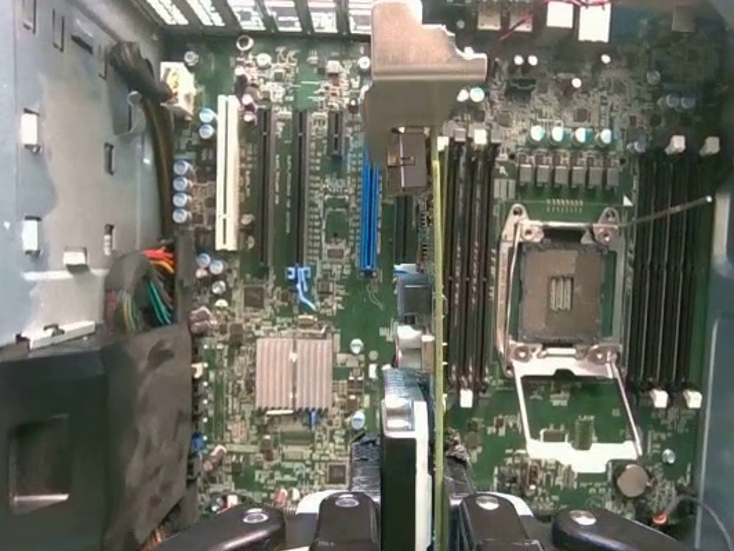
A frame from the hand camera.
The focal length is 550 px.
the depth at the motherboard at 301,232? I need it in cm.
around 31.4cm
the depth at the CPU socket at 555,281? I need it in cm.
around 32.2cm
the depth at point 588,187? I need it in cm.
around 32.0cm
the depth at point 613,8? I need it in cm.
around 30.2cm
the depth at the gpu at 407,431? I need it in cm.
around 12.2cm
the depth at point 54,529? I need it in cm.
around 19.6cm
